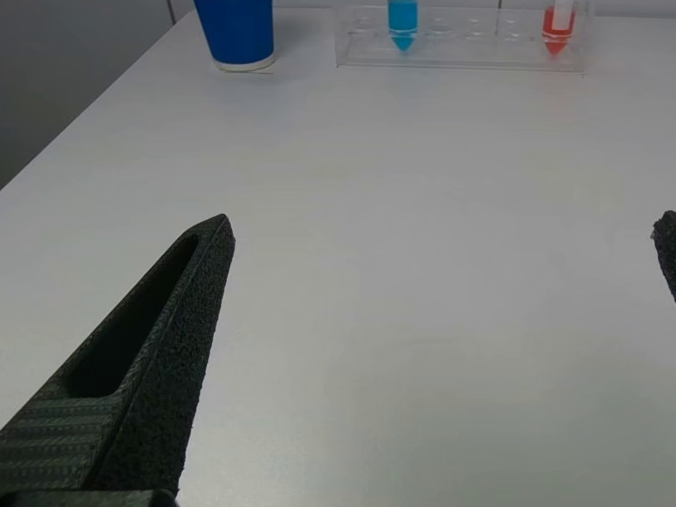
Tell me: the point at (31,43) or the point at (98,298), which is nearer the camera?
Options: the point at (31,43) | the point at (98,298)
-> the point at (98,298)
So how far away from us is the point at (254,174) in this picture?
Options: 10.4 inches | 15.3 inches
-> 15.3 inches
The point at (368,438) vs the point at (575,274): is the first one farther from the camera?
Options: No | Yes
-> No
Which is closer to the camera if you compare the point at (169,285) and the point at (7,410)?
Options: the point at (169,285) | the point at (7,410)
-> the point at (169,285)
